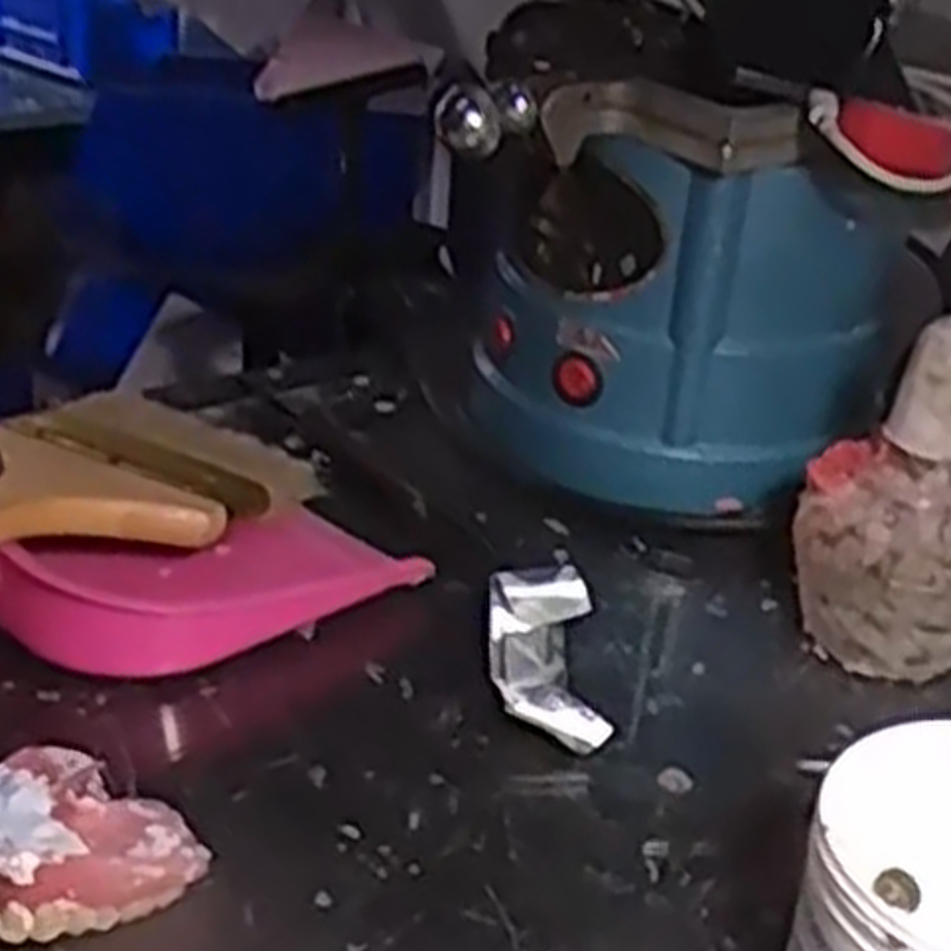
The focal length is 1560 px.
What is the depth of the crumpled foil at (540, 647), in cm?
49.6
